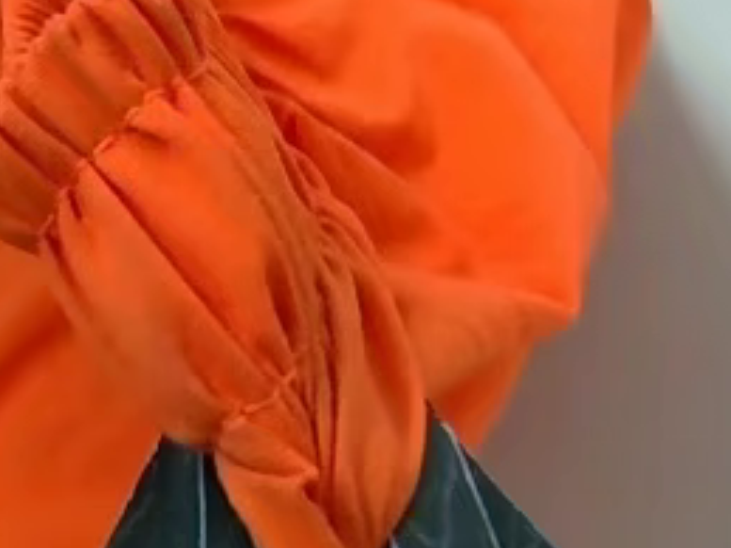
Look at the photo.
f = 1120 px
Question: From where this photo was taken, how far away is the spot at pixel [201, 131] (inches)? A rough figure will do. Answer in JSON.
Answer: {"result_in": 3}

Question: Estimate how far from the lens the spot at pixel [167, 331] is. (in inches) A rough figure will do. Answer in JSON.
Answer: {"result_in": 3}

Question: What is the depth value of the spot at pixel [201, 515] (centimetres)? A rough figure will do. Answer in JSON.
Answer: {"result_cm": 7}

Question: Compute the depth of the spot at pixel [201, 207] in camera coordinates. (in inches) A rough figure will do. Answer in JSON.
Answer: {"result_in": 3}

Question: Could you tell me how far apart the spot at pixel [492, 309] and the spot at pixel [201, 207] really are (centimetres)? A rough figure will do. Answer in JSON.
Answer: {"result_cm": 5}

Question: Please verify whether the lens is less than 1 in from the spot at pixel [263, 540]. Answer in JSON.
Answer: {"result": false}

